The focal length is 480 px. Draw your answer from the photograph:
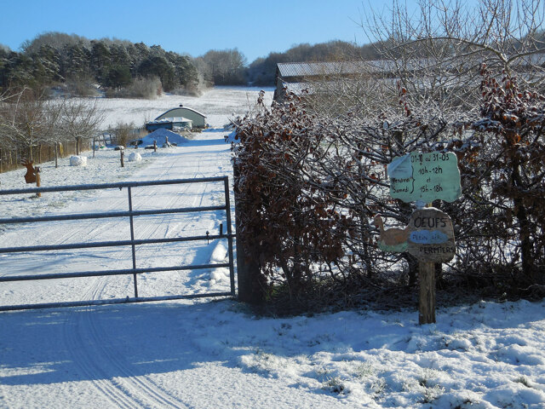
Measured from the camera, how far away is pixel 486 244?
521 centimetres

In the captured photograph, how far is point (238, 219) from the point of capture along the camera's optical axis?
212 inches

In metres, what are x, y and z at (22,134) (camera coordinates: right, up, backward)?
(-14.22, 4.00, -27.59)

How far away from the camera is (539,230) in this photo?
520 centimetres

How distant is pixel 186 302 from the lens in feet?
19.1

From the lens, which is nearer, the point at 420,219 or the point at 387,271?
the point at 420,219

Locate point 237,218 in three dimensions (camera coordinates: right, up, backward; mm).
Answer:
(-395, -157, -5418)

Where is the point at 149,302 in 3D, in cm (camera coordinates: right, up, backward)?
(-147, -117, -580)

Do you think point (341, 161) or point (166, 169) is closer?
point (341, 161)

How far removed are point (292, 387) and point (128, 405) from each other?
1.20 metres

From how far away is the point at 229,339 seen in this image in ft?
15.0

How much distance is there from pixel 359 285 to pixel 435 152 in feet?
6.03

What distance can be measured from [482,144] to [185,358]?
11.6 feet

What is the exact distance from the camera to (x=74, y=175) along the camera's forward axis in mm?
25375

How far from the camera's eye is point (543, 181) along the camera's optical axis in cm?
490

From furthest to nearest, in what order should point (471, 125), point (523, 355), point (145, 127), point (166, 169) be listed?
point (145, 127) → point (166, 169) → point (471, 125) → point (523, 355)

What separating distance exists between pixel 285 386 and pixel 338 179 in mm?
2280

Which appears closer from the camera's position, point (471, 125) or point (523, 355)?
point (523, 355)

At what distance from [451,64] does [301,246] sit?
768 cm

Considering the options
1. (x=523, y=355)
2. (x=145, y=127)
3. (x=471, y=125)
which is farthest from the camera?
(x=145, y=127)

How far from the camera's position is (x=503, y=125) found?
4.70 metres

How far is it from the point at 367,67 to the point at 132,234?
11.7 metres

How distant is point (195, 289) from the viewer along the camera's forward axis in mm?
6258
